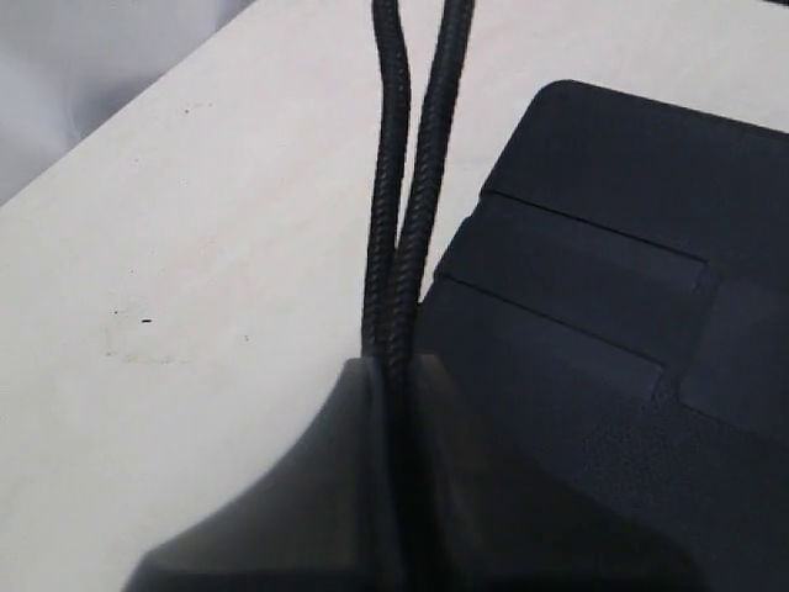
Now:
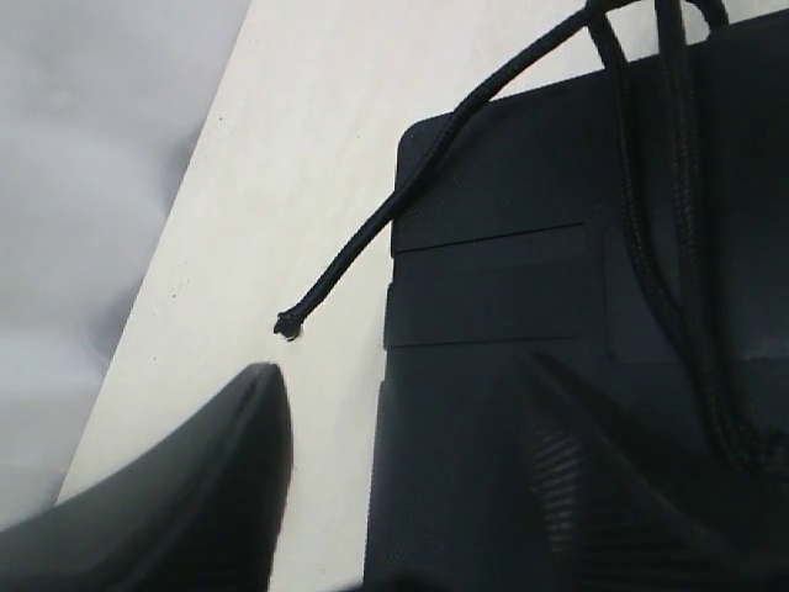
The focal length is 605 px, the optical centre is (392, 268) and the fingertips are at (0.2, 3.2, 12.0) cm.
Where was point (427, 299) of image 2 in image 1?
[504, 250]
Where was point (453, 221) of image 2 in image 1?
[565, 192]
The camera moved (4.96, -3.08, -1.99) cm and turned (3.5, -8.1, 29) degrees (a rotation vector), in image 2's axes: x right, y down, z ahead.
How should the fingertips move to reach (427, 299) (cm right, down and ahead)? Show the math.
Same point in image 1: (504, 250)
Lens distortion: small
With the camera's turn undone = (504, 250) rotated by (-3.5, 8.1, -29) degrees = (577, 210)
Shift in x = 577 - 427 = 150 px
Pixels from centre = 577 - 392 = 185 px
Depth = (focal length · move right - pixels from centre · move ahead) / shift = (605 · 4.96 - 185 · (-1.99)) / 150 = (3000.8 - (-368.15)) / 150 = 3368.95 / 150 = 22.5 cm
Right of the camera = (x - centre x) · depth / focal length = (427 - 392) · 22.5 / 605 = 1.3 cm
Down from the camera = (y - centre y) · depth / focal length = (299 - 268) · 22.5 / 605 = 1.2 cm
From the fingertips = (right, down, depth) - fingertips = (1.3, 1.2, 22.5) - (0.2, 3.2, 12.0) = (1.1, -2.0, 10.5) cm
Is that point where the fingertips would close? no
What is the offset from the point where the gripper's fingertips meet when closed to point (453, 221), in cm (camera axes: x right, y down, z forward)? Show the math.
Same point in image 1: (565, 192)
Lens distortion: small
With the camera's turn undone = (565, 192) rotated by (-3.5, 8.1, -29) degrees = (603, 127)
Shift in x = 603 - 453 = 150 px
Pixels from centre = 603 - 392 = 211 px
Depth = (focal length · move right - pixels from centre · move ahead) / shift = (605 · 4.96 - 211 · (-1.99)) / 150 = (3000.8 - (-419.89)) / 150 = 3420.69 / 150 = 22.8 cm
Right of the camera = (x - centre x) · depth / focal length = (453 - 392) · 22.8 / 605 = 2.3 cm
Down from the camera = (y - centre y) · depth / focal length = (221 - 268) · 22.8 / 605 = -1.8 cm
From the fingertips = (right, down, depth) - fingertips = (2.3, -1.8, 22.8) - (0.2, 3.2, 12.0) = (2.1, -5.0, 10.8) cm
Is that point where the fingertips would close? no
